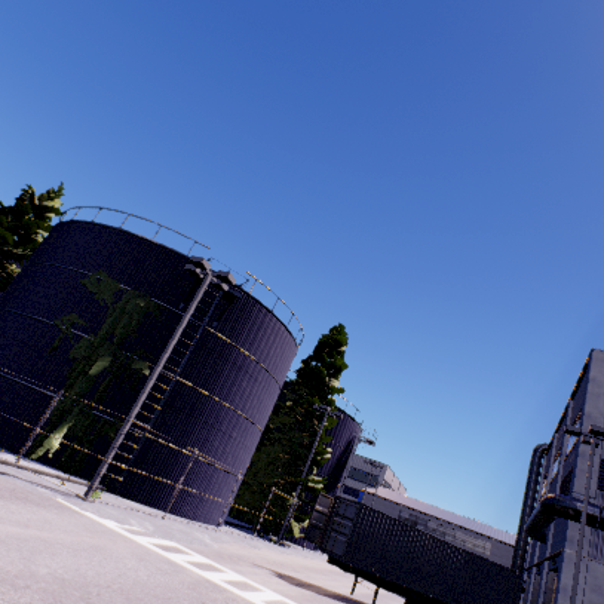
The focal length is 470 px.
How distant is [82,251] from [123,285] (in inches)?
138

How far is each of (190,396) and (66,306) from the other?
7.92 metres

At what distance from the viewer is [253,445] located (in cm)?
3068

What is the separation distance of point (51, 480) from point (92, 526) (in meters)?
6.32

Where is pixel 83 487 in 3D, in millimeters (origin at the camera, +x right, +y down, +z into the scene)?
(-9320, 8015, 21218)

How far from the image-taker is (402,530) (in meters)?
21.5

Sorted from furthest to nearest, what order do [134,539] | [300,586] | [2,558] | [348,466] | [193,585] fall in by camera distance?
[348,466] → [300,586] → [134,539] → [193,585] → [2,558]

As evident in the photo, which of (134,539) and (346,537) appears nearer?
(134,539)

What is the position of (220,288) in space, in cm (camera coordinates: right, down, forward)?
(-373, -60, 2239)

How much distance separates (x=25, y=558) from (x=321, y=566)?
90.6 feet

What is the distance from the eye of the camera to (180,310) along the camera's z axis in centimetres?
2614

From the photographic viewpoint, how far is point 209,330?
26.7 meters

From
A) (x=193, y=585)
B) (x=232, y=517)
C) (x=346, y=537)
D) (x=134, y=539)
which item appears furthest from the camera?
(x=232, y=517)

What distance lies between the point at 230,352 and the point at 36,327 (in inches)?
387

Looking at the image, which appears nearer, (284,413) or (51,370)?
(51,370)

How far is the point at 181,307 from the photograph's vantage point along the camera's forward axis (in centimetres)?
2620

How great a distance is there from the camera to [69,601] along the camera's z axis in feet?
25.0

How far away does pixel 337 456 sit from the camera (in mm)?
45262

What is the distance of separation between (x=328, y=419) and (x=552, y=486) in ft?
56.2

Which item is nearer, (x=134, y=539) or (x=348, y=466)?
(x=134, y=539)

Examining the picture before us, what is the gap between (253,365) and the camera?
28.6 m

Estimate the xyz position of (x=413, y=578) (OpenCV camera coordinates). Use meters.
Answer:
(5.09, 12.52, 21.33)

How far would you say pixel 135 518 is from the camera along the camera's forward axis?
59.9ft
